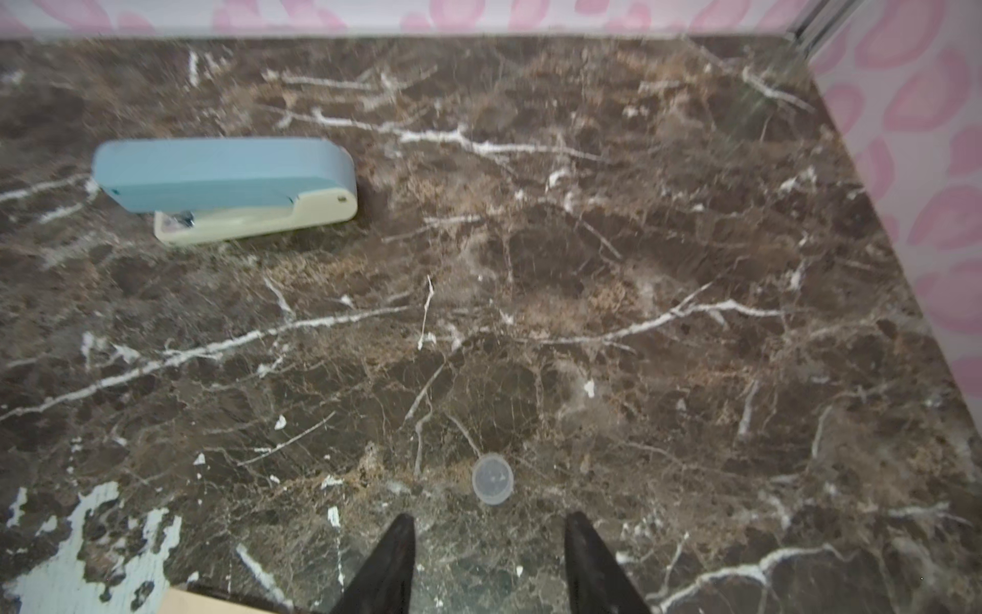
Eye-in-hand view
lateral correction for the blue-grey stapler: Left.
forward distance from the jaw tips along the tool axis to the blue-grey stapler: 179 millimetres.
finger-to-small translucent cap gap: 147 millimetres.
